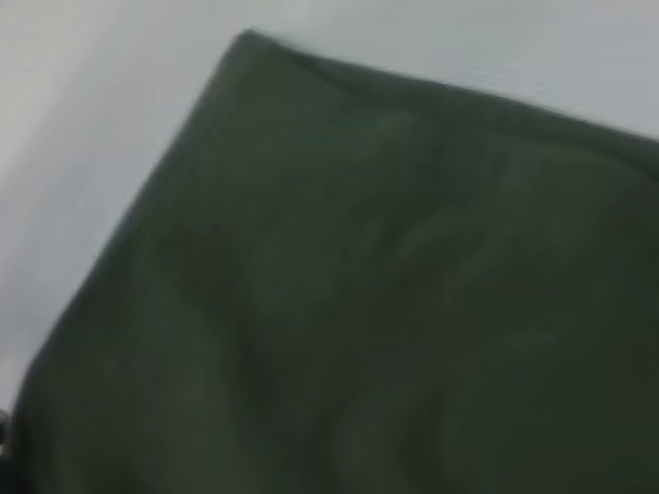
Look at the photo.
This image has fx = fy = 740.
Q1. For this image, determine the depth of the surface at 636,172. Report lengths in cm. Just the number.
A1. 26.3

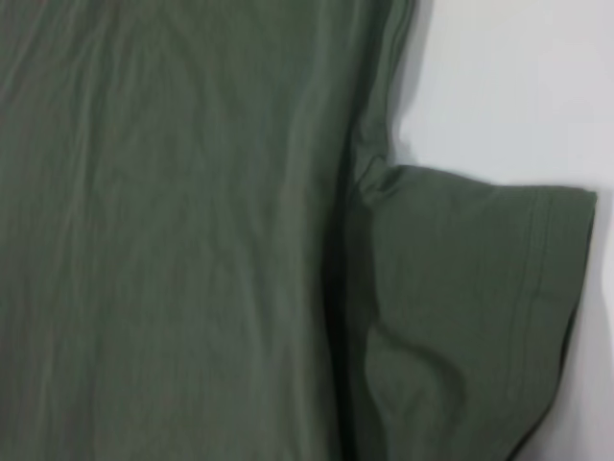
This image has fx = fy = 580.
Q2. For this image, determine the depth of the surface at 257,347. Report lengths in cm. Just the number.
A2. 26.5

